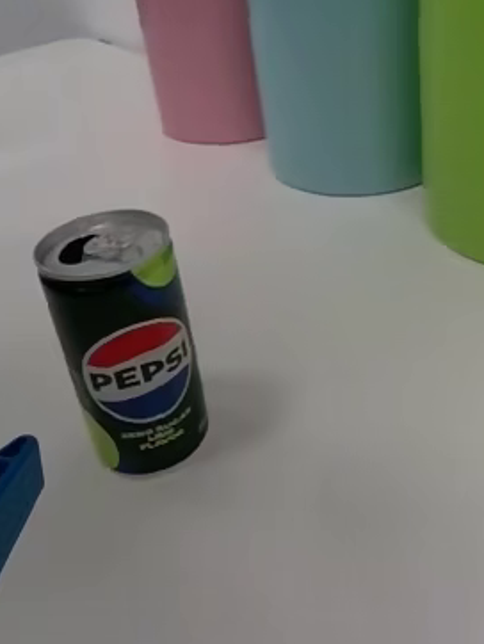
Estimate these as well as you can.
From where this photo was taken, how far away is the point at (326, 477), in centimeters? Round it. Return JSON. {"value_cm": 30}
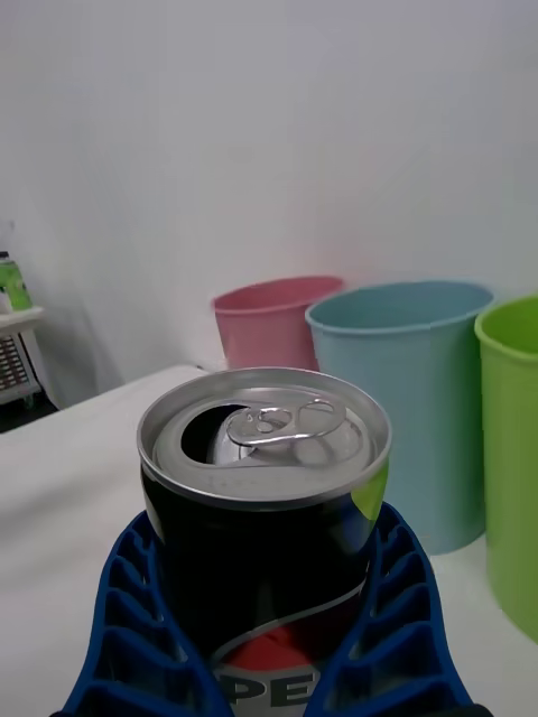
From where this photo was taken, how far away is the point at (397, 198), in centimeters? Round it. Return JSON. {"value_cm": 46}
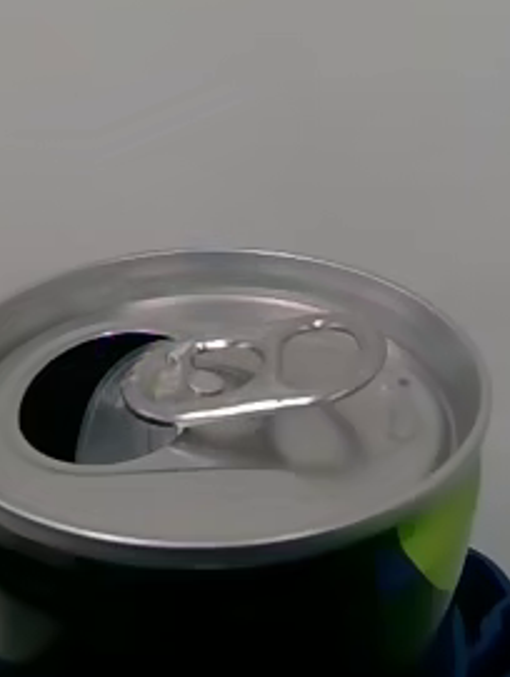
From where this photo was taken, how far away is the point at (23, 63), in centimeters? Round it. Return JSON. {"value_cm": 24}
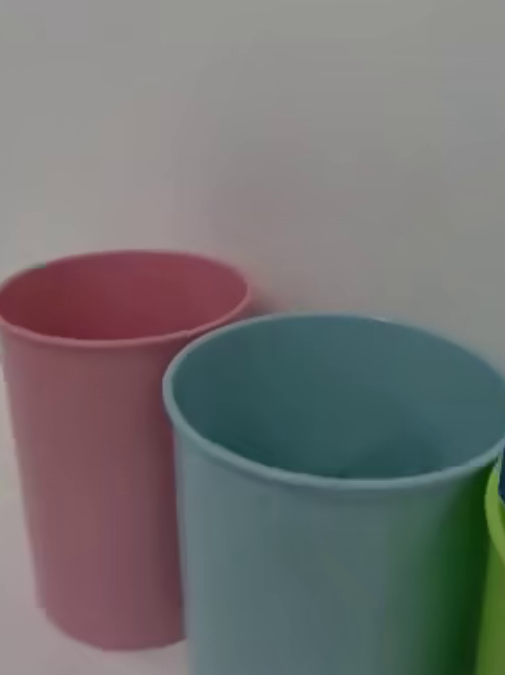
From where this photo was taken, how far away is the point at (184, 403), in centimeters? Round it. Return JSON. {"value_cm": 35}
